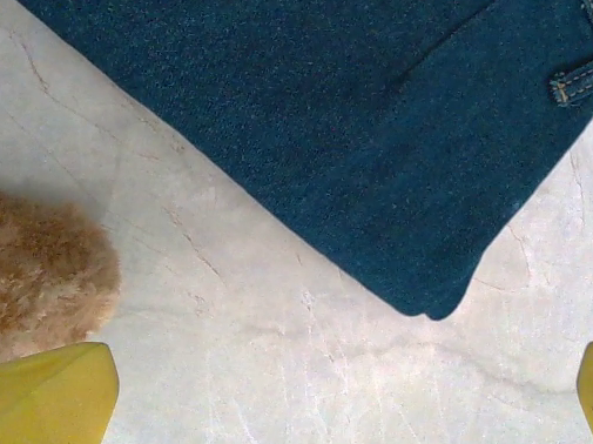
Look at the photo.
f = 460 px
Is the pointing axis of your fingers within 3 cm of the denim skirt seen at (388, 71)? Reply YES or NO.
NO.
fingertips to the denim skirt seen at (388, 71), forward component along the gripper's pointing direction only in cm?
About 9.7 cm.
